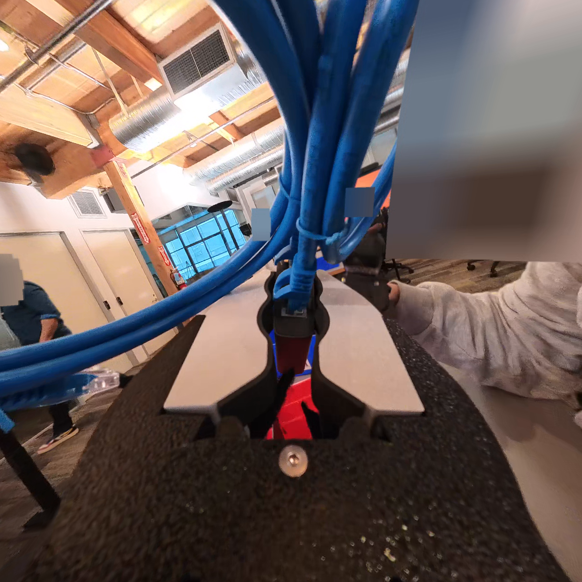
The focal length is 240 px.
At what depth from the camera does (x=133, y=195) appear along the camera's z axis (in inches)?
136.98

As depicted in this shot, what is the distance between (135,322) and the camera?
3.35 inches

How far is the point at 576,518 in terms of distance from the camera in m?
0.21

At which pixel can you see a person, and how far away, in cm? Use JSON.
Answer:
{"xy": [34, 315], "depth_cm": 218.9}

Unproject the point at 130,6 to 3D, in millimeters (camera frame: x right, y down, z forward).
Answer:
(-1435, -2546, 2183)

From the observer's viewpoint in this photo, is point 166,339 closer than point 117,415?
No

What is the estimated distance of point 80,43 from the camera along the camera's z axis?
2262 millimetres

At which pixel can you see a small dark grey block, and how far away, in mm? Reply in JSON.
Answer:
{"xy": [292, 324], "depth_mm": 111}

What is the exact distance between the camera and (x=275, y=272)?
122mm

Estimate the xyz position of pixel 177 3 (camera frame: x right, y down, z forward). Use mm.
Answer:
(-1071, -2713, 2304)

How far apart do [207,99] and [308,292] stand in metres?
3.08

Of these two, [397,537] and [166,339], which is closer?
[397,537]

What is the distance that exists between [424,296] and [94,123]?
176.94 inches

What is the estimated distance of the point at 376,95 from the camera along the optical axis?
56mm

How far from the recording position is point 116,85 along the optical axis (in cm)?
290.8

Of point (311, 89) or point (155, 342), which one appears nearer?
point (311, 89)

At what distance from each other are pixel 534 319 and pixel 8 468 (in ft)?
12.96

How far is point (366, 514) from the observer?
1.68 inches

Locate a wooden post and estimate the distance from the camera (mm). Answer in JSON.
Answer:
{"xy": [138, 226], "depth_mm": 3515}

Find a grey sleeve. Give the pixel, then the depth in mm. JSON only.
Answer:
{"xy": [488, 330], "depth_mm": 340}

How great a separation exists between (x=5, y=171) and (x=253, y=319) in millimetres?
5080
